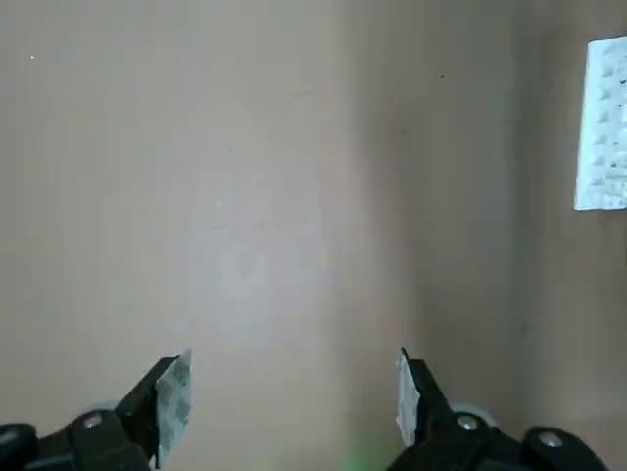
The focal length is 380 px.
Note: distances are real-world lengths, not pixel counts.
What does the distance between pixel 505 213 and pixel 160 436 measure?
1.768 ft

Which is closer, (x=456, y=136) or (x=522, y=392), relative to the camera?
(x=456, y=136)

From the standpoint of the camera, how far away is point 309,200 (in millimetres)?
540

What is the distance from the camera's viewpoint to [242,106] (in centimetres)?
51.0

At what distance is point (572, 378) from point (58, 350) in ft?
2.709

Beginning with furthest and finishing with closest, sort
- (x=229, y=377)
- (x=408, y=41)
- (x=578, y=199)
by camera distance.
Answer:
(x=229, y=377), (x=578, y=199), (x=408, y=41)

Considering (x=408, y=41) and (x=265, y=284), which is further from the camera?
(x=265, y=284)

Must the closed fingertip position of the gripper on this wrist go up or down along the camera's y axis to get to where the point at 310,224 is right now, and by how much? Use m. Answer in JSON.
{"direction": "up", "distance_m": 0.075}

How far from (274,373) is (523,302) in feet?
1.316

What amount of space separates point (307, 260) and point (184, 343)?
9.36 inches

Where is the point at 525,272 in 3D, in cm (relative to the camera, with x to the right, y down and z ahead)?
(31.4, 4.7, 56.3)

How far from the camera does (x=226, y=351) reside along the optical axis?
0.600 m

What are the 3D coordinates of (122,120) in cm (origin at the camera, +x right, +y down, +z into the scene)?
(-26.2, -16.5, 51.5)

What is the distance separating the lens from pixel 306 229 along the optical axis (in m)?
0.550

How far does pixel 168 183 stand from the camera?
53.6 cm

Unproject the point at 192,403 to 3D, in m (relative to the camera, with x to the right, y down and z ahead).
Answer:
(-0.202, 0.269, 0.624)

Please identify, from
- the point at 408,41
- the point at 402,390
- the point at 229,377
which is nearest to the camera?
the point at 402,390

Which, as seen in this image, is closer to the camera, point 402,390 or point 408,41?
point 402,390

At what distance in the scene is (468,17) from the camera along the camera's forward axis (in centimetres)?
48.2

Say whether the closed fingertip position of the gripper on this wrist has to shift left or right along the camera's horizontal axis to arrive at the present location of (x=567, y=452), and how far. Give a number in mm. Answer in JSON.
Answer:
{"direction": "right", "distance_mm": 65}

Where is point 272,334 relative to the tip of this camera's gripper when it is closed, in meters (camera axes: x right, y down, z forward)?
(-0.058, 0.094, 0.436)

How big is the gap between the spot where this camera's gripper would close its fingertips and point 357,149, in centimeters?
41.2

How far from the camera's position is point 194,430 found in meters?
0.637

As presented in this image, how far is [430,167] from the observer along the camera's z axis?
528 millimetres

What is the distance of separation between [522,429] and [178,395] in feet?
2.243

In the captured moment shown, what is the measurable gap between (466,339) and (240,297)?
35.6cm

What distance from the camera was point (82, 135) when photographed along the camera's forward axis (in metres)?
0.520
